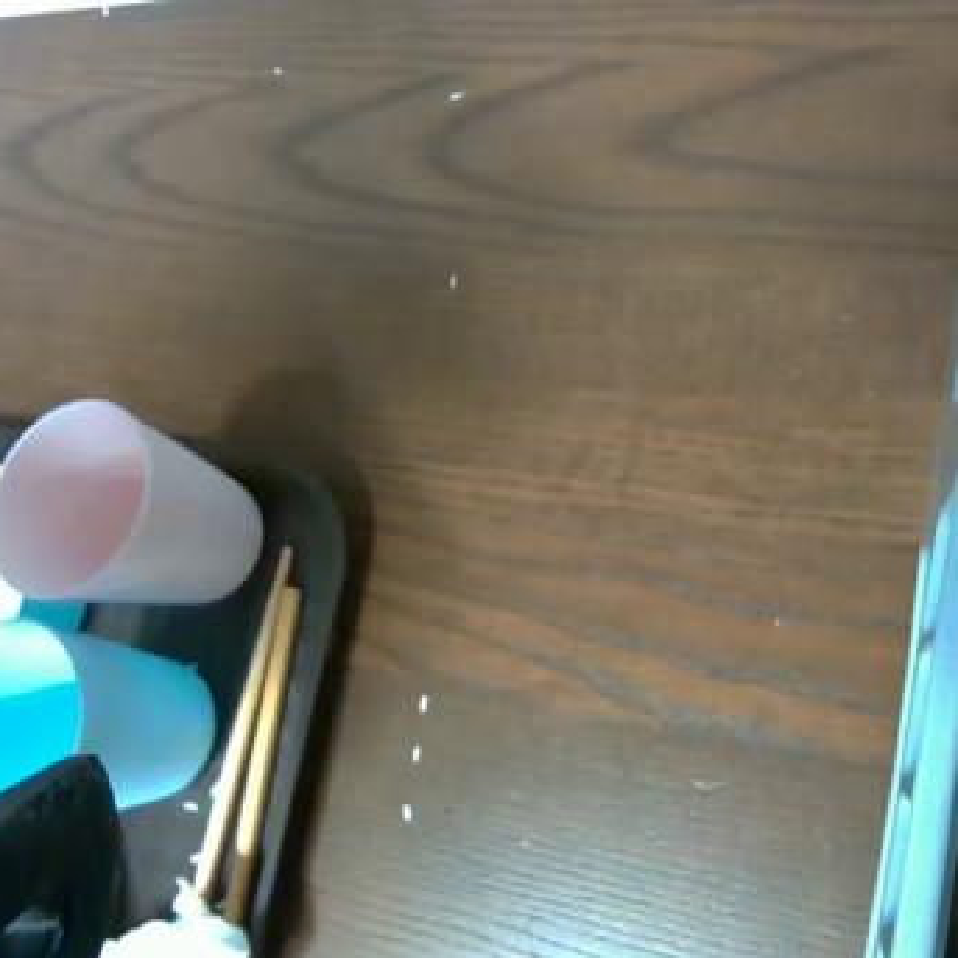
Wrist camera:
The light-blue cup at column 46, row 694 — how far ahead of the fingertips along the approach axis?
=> approximately 210 mm
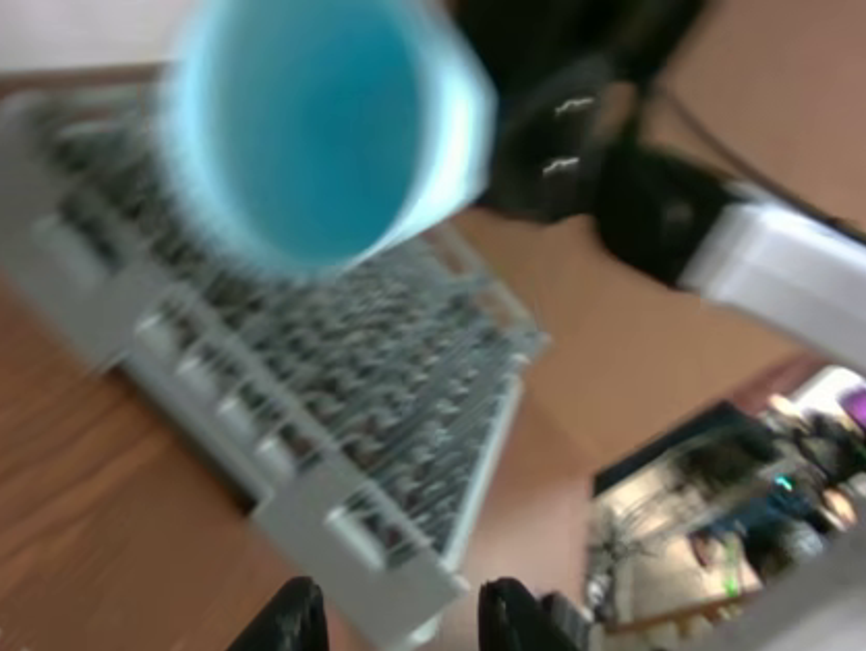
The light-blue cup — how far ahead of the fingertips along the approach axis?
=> approximately 132 mm
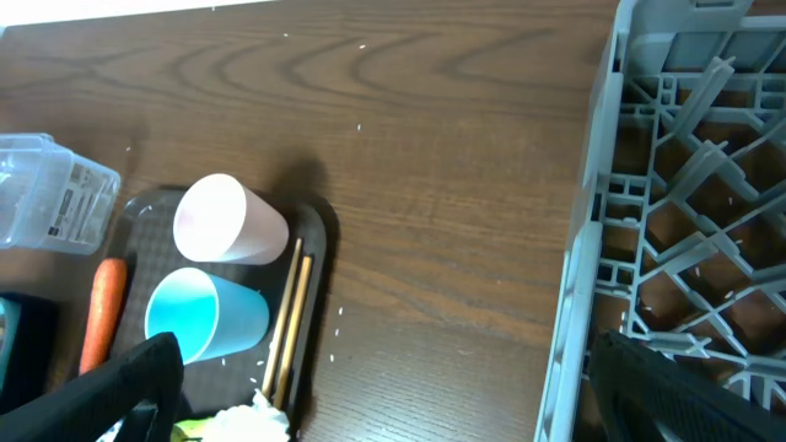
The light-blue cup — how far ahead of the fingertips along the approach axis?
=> approximately 175 mm
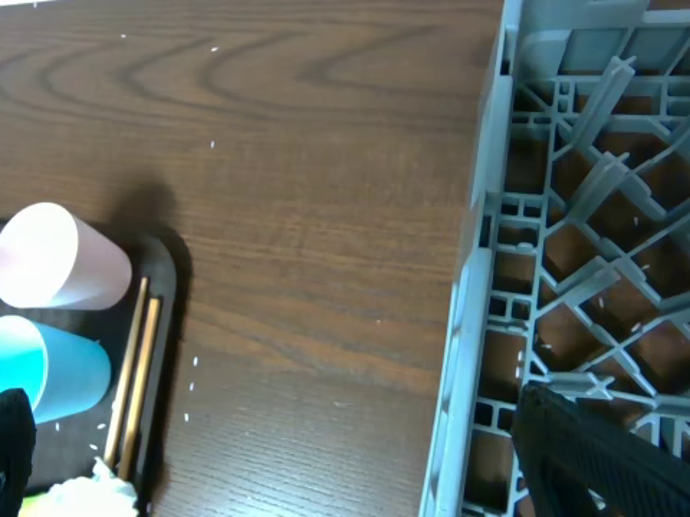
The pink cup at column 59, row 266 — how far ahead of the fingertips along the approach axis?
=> approximately 225 mm
